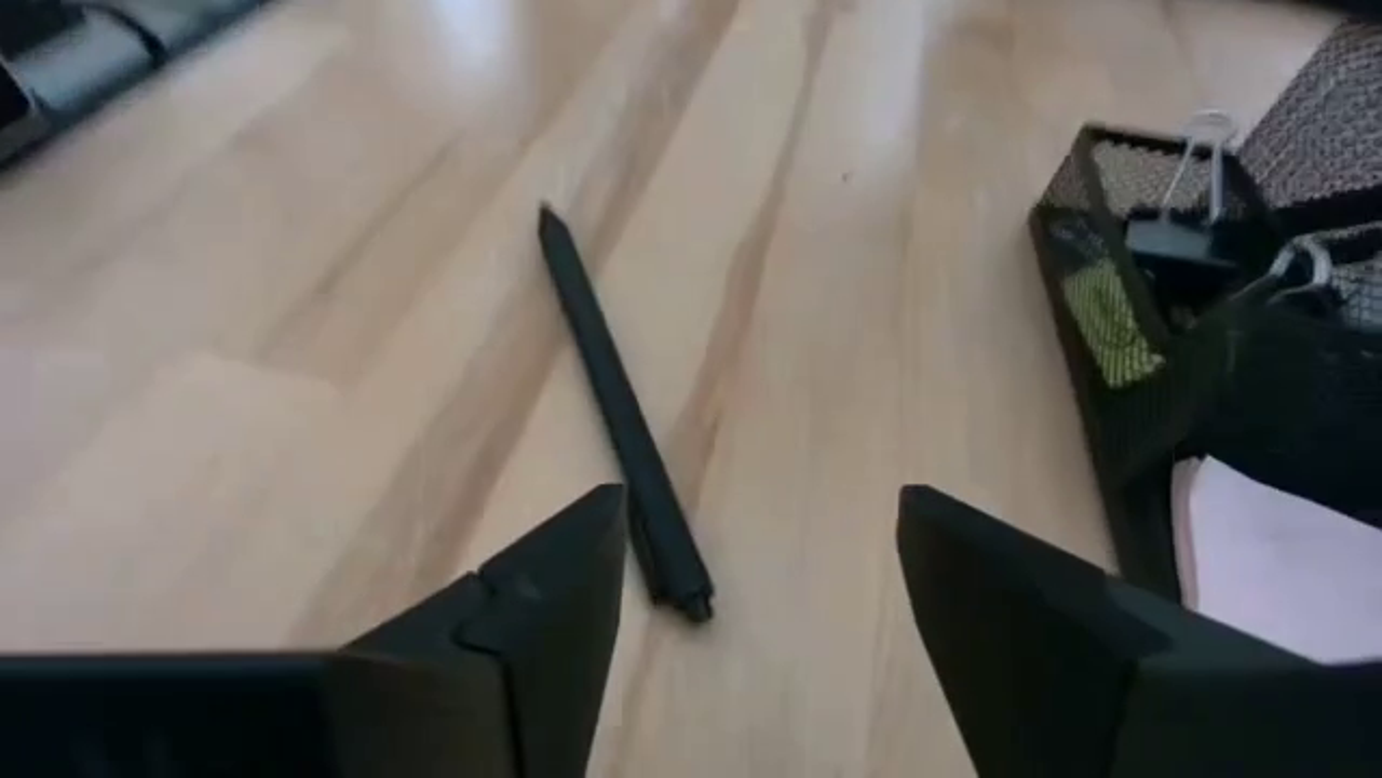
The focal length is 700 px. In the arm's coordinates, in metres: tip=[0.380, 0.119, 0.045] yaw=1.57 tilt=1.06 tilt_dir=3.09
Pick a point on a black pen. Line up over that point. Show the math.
Black pen: pixel (659, 532)
Spot straight below the gripper: (717, 641)
Error right in the picture ~ -0.013 m
Error up in the picture ~ 0.022 m
Picture right, in the arm's axes = (cos(yaw), sin(yaw)) = (cos(1.57), sin(1.57)) = (0.001, 1.000)
Picture up, in the arm's axes = (-sin(yaw), cos(yaw)) = (-1.000, 0.001)
Move = error right * picture right + error up * picture up = -0.013 * (0.001, 1.000) + 0.022 * (-1.000, 0.001) = (-0.022, -0.013) m
Target = tip + move = (0.380, 0.119) + (-0.022, -0.013) = (0.358, 0.106) m
Distance to move = sqrt((-0.022)**2 + (-0.013)**2) = 0.026 m
Lined up to begin with (within 0.02 m)? 0.026 >= 0.02, so no
